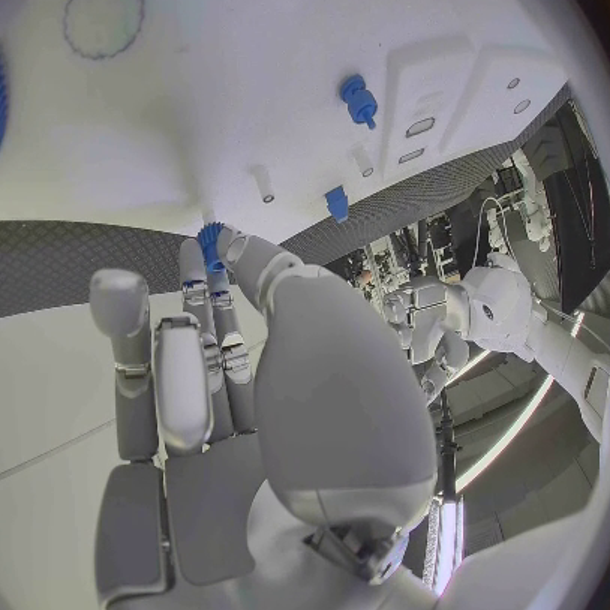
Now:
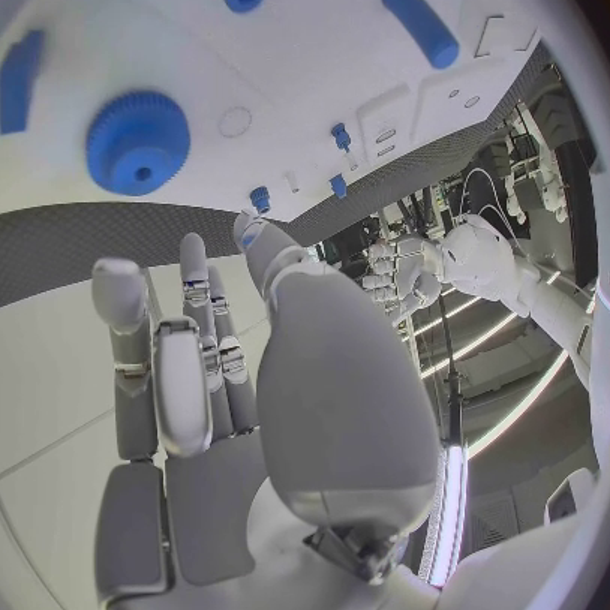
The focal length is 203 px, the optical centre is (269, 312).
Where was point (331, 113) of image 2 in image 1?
[349, 37]
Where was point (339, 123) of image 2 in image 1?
[356, 74]
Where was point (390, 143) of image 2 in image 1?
[420, 143]
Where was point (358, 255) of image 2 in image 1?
hidden
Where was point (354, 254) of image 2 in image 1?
hidden
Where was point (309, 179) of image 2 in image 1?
[296, 184]
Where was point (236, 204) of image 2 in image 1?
[170, 218]
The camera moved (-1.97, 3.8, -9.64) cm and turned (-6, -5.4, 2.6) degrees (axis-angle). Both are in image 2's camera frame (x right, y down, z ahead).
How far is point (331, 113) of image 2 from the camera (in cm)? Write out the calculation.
Match in image 1: (349, 37)
Lens distortion: too large to triangulate
Depth by eye ≈ 13.1 cm
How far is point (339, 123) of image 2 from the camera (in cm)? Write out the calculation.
Match in image 1: (356, 74)
Lens distortion: too large to triangulate
Depth by eye ≈ 14.7 cm
